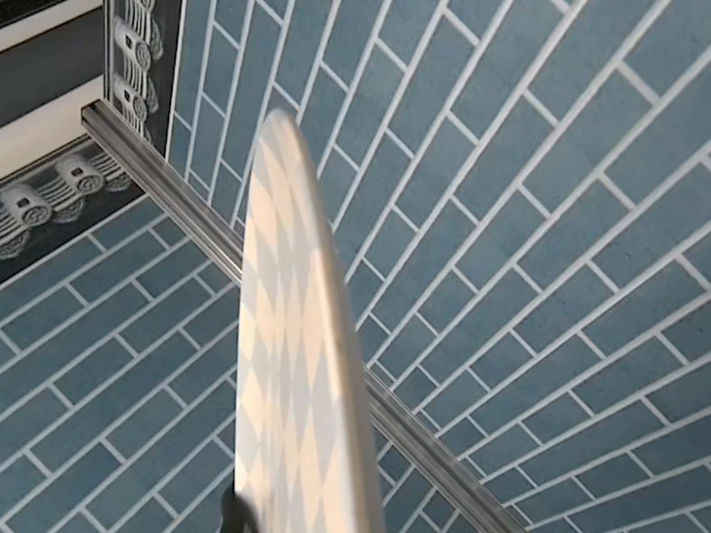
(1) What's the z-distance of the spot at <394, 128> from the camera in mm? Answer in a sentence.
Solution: The spot at <394, 128> has a depth from the camera of 602 millimetres.
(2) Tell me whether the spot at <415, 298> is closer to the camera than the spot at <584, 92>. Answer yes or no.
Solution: No
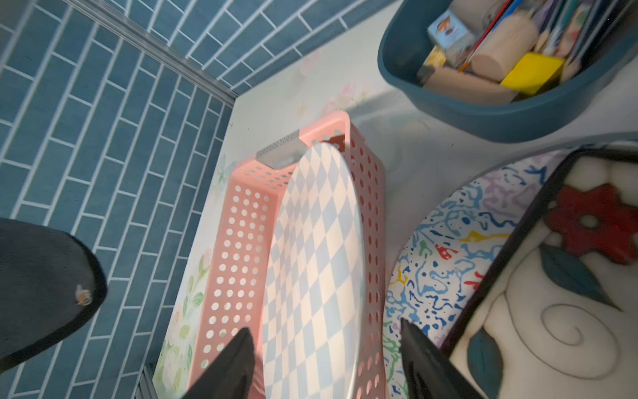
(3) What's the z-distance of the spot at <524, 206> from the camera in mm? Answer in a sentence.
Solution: The spot at <524, 206> has a depth from the camera of 164 millimetres.
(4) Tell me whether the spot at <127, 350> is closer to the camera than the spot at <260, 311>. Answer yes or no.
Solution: No
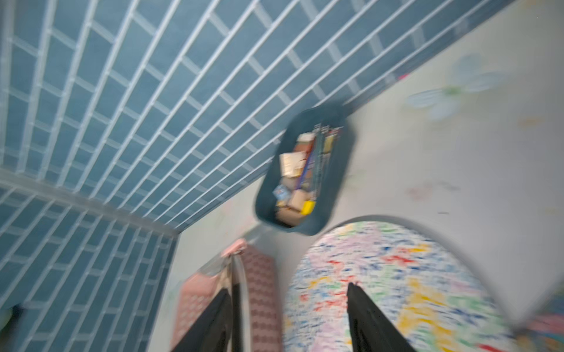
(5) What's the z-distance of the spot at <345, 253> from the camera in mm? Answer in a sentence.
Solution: The spot at <345, 253> has a depth from the camera of 275 millimetres.
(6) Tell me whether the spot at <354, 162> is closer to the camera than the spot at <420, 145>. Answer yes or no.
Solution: No
